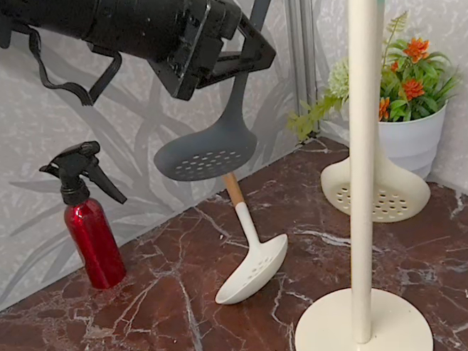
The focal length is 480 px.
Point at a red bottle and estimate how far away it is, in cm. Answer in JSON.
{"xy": [75, 163], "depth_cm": 54.0}
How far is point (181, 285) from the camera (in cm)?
61.4
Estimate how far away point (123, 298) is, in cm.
61.1
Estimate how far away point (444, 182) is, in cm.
71.9
